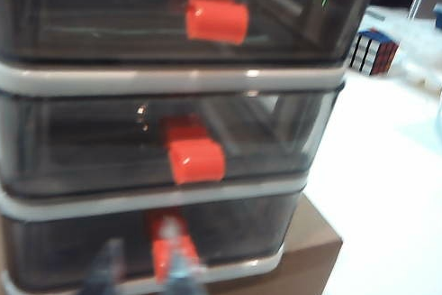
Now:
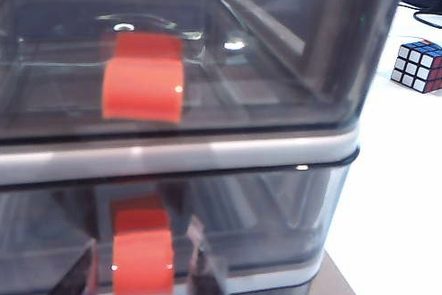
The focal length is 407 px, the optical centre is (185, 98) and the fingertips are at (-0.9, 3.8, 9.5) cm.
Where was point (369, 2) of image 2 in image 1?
out of view
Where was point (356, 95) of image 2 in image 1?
[344, 42]
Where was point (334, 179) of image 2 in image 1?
[325, 104]
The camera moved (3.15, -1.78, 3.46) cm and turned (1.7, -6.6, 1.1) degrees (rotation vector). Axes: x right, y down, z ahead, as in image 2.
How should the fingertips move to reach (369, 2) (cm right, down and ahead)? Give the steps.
Match in image 1: out of view, so can't triangulate
Depth by eye ≈ 10.4 cm
Right of the camera = (x - centre x) · depth / focal length = (369 - 185) · 10.4 / 407 = 4.7 cm
Down from the camera = (y - centre y) · depth / focal length = (2 - 98) · 10.4 / 407 = -2.5 cm
From the fingertips = (right, down, depth) - fingertips = (4.7, -2.5, 10.4) - (-0.9, 3.8, 9.5) = (5.6, -6.3, 0.9) cm
Between the fingers? no
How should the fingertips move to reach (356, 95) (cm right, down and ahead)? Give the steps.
Match in image 1: (344, 42)
Lens distortion: small
Corrected for the turn = (344, 42) rotated by (-1.7, 6.6, -1.1) degrees = (399, 48)
Parallax in y = 48 - 95 = -47 px
Pixels from centre = 48 - 98 = -50 px
Depth = (focal length · move down - pixels from centre · move ahead) / parallax = (407 · (-1.78) - (-50) · 3.46) / (-47) = (-724.46 - (-173)) / (-47) = -551.46 / (-47) = 11.7 cm
Right of the camera = (x - centre x) · depth / focal length = (356 - 185) · 11.7 / 407 = 4.9 cm
Down from the camera = (y - centre y) · depth / focal length = (95 - 98) · 11.7 / 407 = -0.1 cm
From the fingertips = (right, down, depth) - fingertips = (4.9, -0.1, 11.7) - (-0.9, 3.8, 9.5) = (5.8, -3.9, 2.2) cm
Between the fingers? no
